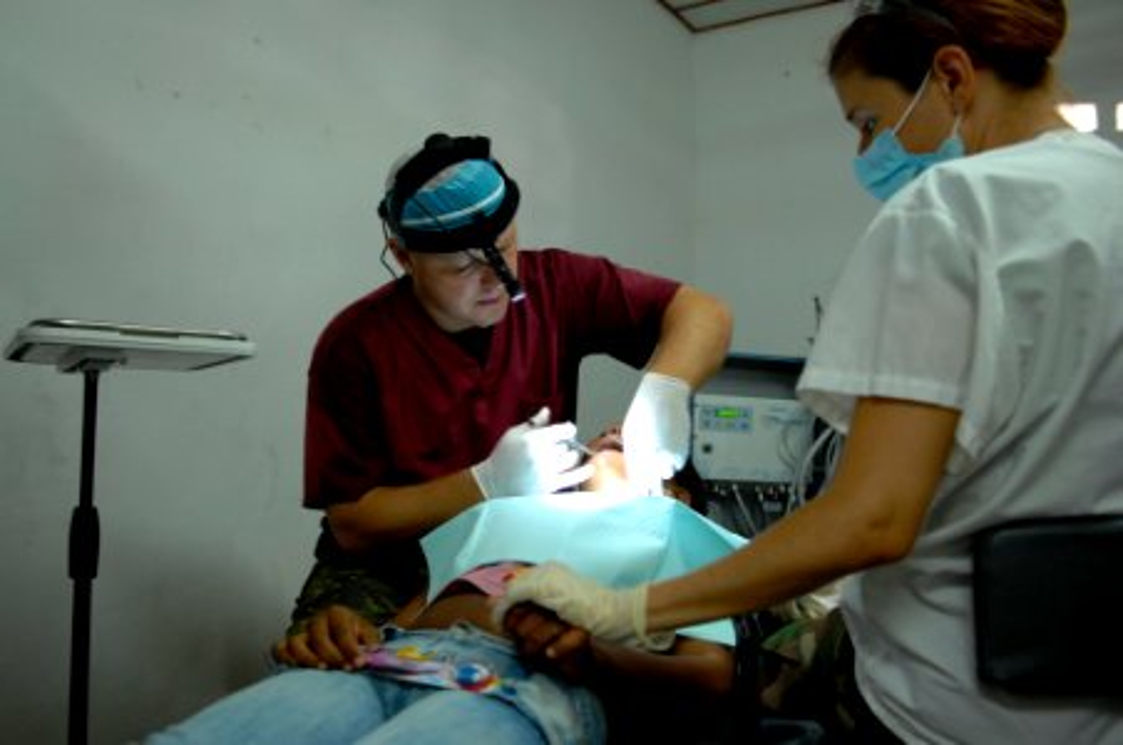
How far away from the viewer does the headlamp on head at (x=453, y=202) sit in m? Digits only. -> 1.78
In this picture, how far from the camera is the blue headband at (x=455, y=197) in m? Digits only. -> 1.78
How far away from the viewer does the white latex glove at (x=585, y=604) sit in m? Digits only. -> 1.40
Let me know whether the blue surgical mask at (x=898, y=160) is farther from the camera than 0.8 m. Yes or no? -> Yes
